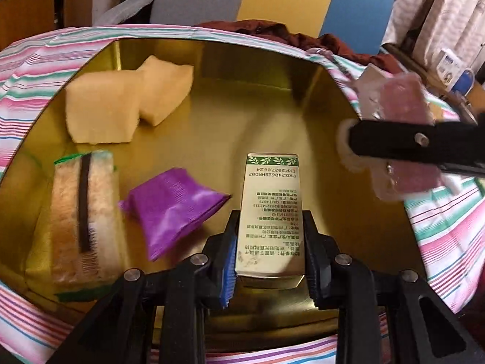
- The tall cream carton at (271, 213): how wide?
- 1.2 inches
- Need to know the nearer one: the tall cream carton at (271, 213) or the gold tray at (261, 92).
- the tall cream carton
